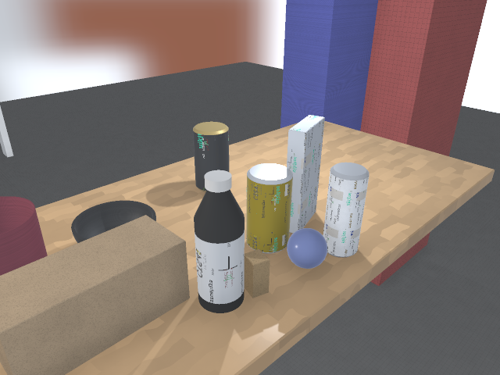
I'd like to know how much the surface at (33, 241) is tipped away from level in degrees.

Approximately 90°.

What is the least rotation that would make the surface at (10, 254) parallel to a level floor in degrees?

Approximately 90°.

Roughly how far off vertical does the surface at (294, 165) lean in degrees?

Approximately 0°.

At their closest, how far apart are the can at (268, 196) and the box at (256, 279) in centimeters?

Approximately 6.0 centimeters.

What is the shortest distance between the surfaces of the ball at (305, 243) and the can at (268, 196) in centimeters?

Approximately 1.5 centimeters.

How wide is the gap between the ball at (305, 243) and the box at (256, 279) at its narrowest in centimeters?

Approximately 5.0 centimeters.

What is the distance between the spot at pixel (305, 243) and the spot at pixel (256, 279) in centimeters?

Approximately 8.6 centimeters.

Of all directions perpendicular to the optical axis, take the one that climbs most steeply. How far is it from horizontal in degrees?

Approximately 63°.

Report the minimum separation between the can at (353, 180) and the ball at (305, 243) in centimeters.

Approximately 1.4 centimeters.

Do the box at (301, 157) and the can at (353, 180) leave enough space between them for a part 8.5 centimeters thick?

Nope.

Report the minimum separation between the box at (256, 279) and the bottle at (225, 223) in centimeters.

Approximately 0.5 centimeters.

